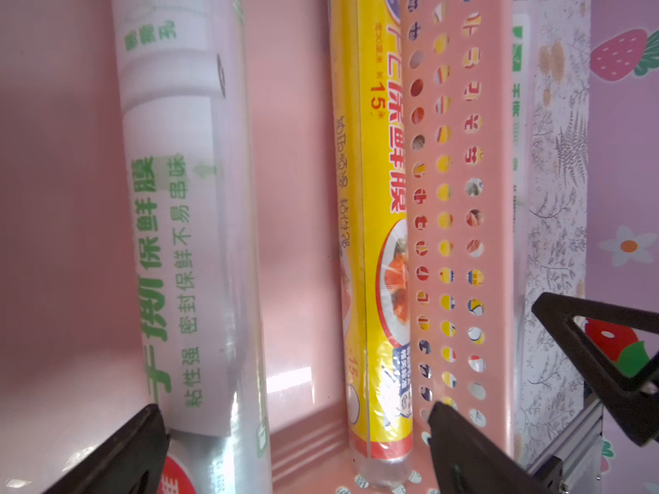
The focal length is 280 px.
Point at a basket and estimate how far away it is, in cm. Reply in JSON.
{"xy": [459, 240], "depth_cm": 15.2}
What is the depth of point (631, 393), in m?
0.155
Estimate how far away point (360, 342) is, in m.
0.163
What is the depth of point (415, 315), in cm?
17.6
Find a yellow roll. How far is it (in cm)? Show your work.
Pixel: (373, 214)
Opposite edges: (340, 244), (406, 241)
Apparent size = sqrt((406 - 340)^2 + (244 - 241)^2) = 66 px
Actual size: about 3.8 cm
Depth = focal length * actual size / apparent size = 280 * 3.8 / 66 = 16.1 cm
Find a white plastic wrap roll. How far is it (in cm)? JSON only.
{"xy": [180, 214], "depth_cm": 8.7}
